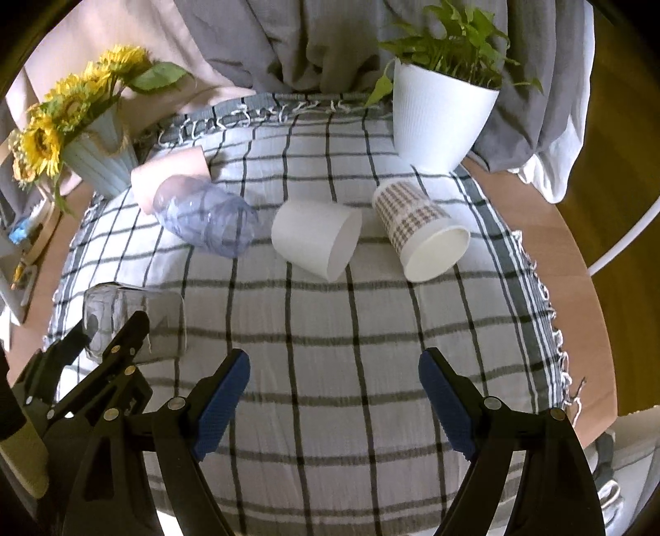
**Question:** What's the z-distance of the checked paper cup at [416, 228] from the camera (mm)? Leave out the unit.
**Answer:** 201

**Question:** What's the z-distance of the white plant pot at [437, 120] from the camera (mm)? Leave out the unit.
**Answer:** 241

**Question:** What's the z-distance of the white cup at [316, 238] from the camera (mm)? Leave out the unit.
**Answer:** 198

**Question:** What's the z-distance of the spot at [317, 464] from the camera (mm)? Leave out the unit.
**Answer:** 168

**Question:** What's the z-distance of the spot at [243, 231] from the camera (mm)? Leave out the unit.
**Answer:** 238

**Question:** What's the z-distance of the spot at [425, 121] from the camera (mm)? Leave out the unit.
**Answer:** 253

